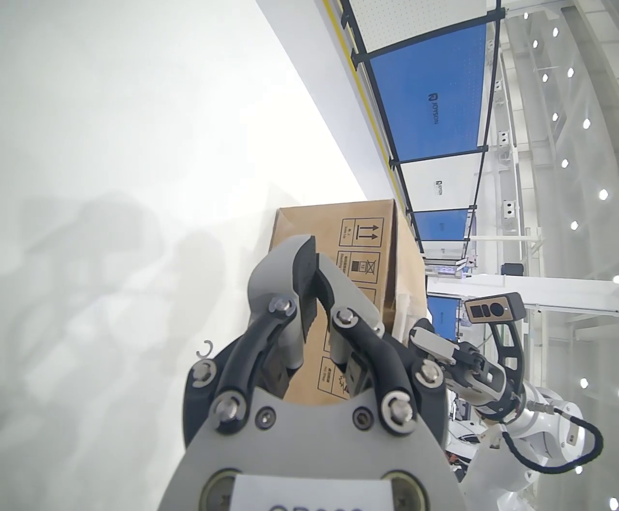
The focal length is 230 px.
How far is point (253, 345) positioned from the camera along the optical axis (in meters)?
0.077

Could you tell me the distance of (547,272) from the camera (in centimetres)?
457.2

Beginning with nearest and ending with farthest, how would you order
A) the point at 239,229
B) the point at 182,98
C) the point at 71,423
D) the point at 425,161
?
1. the point at 71,423
2. the point at 182,98
3. the point at 239,229
4. the point at 425,161

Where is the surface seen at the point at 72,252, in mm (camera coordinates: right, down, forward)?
(-167, -2, 149)

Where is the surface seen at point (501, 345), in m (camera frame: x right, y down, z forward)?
(0.251, 0.122, 0.301)

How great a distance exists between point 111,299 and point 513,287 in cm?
644.4

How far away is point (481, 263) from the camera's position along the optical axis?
216.36 inches

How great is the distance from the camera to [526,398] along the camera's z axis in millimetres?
260

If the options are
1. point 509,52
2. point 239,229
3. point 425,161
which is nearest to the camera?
point 239,229

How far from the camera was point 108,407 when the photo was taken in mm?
167

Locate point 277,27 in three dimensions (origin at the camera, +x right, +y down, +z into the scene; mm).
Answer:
(-215, -1271, 1216)

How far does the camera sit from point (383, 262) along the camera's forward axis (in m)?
0.227

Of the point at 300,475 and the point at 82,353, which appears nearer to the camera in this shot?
the point at 300,475

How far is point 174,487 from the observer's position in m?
0.047

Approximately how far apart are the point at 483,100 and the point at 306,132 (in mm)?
2752

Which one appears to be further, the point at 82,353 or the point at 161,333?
the point at 161,333

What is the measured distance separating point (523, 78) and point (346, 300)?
7037mm

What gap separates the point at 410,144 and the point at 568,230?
425.8 cm

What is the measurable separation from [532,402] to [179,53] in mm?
535

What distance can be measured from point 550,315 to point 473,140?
488.3cm

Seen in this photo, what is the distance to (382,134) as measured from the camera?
283.9 cm

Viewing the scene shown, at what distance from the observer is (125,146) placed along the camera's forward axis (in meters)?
0.172

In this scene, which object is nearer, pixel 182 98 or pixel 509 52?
pixel 182 98
